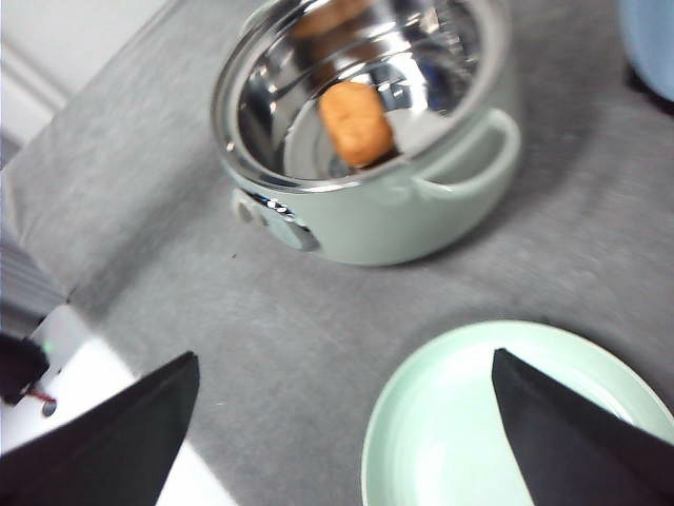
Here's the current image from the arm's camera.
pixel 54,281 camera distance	0.57 metres.
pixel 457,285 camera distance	0.39 metres.
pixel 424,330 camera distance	0.38 metres.
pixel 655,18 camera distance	0.33 metres.
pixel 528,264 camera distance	0.38 metres.
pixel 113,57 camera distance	0.77 metres.
